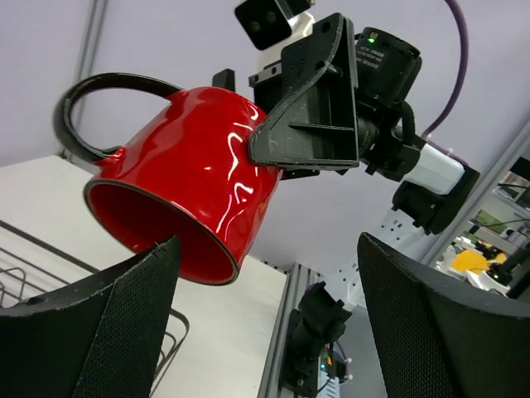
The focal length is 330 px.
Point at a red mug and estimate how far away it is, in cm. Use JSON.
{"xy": [183, 180], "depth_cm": 14.4}
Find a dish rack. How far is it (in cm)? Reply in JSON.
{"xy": [26, 281], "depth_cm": 50.4}
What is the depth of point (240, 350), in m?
0.58
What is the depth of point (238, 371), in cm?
53.8
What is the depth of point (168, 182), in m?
0.14
